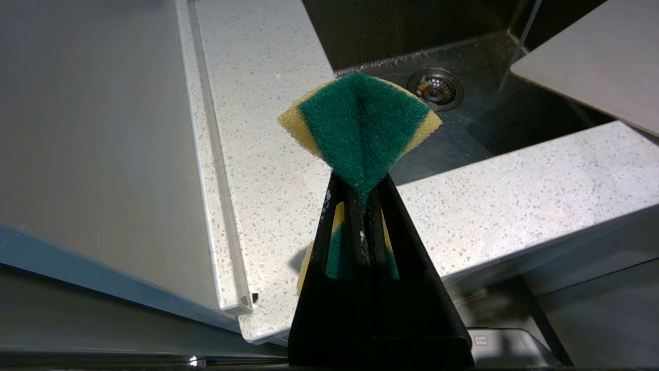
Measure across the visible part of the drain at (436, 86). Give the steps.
Actual size ≈ 11.5 cm
Edges: (418, 71), (458, 104)
Apparent size = √((458 − 418)² + (104 − 71)²) = 52 px
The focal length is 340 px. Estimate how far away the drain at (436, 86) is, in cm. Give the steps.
Depth = focal length × actual size / apparent size = 340 × 11.5 / 52 = 75.2 cm
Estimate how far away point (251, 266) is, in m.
0.316
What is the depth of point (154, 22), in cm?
32.5
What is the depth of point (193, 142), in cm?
32.6
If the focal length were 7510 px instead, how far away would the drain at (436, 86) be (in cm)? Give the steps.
Depth = focal length × actual size / apparent size = 7510 × 11.5 / 52 = 1660.9 cm
